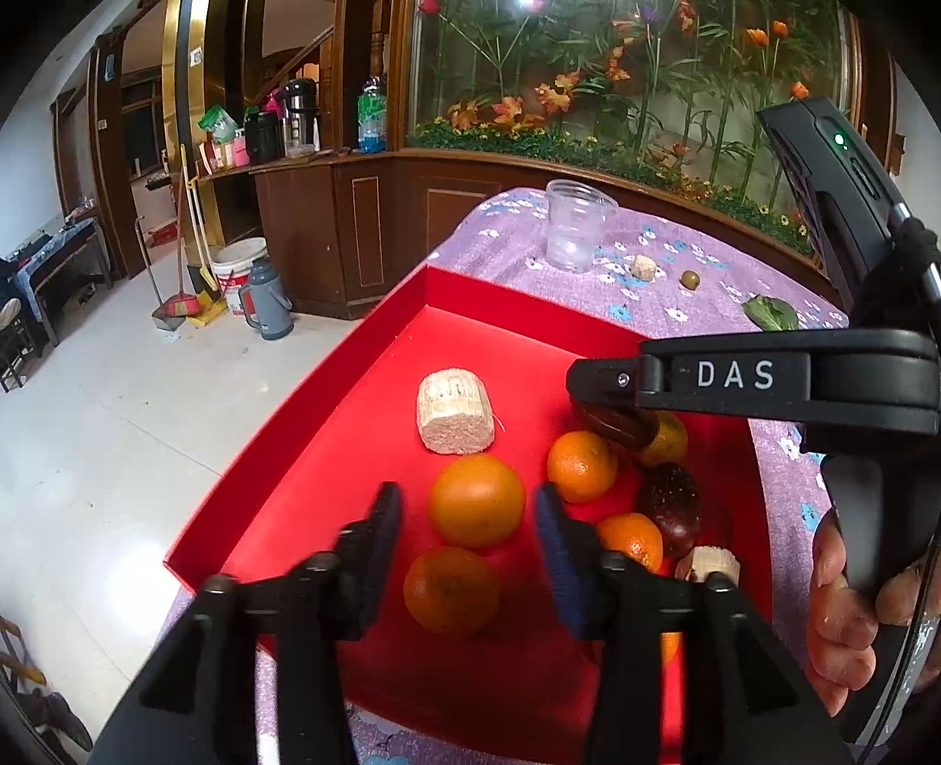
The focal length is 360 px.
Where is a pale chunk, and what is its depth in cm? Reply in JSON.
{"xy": [456, 418], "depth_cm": 15.6}
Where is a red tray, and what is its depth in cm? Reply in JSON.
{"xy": [514, 689], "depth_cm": 10.2}
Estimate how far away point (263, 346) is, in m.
1.402
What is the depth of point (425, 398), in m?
0.164
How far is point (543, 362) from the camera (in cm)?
23.3
